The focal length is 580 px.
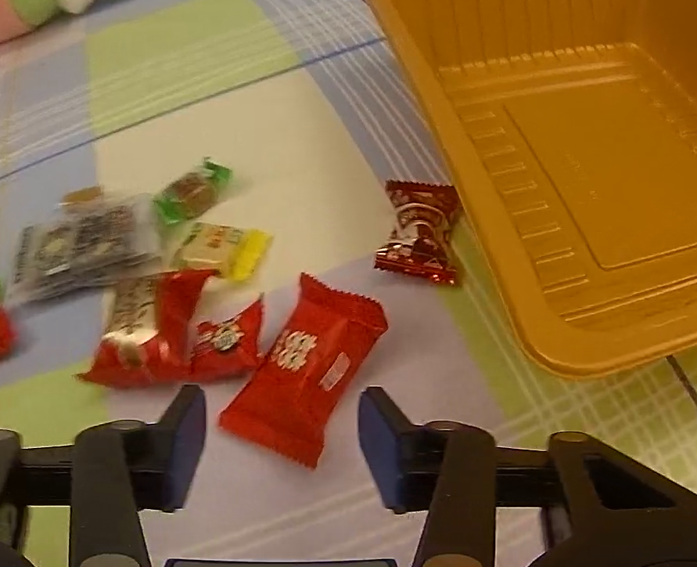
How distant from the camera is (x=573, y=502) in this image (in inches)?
2.81

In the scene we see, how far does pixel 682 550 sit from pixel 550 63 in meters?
0.34

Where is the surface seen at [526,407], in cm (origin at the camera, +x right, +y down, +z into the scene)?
(6.6, 4.6, 20.8)

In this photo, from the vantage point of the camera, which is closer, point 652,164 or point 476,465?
point 476,465

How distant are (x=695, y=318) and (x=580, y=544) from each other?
0.11 metres

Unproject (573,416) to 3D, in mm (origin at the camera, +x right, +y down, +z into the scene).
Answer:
(84, 49, 203)

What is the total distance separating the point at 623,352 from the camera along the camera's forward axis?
0.474 feet

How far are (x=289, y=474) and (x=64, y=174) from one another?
0.24 m

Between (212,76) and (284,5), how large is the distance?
4.23 inches

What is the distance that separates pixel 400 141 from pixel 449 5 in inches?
3.78

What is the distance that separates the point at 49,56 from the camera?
45.0 cm

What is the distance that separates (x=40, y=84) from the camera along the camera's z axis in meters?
0.42

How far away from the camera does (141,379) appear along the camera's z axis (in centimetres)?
22.0

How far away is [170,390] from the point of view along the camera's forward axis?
0.23m

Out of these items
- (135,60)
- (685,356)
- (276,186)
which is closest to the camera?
(685,356)

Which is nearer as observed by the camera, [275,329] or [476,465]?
[476,465]

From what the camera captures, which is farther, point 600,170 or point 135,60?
point 135,60

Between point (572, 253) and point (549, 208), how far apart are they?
28 millimetres

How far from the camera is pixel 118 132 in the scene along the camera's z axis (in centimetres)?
35.1

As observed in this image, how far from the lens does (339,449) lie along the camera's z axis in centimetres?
20.8

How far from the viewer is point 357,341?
21.0 cm

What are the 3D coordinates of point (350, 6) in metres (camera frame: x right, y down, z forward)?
(0.006, -0.210, 0.414)

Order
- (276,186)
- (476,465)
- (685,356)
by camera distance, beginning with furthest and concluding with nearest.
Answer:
(276,186) > (685,356) > (476,465)
